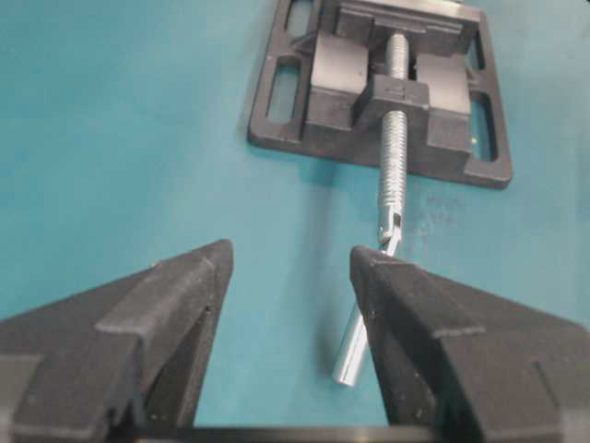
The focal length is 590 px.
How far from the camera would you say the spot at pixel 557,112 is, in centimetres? 40.5 cm
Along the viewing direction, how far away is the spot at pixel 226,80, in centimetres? 37.5 cm
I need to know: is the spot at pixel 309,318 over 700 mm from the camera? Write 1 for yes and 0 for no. 0
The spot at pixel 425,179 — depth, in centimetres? 35.0 cm
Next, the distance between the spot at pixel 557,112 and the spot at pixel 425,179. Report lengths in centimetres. 12.8 cm
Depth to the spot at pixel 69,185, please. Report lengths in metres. 0.310 m
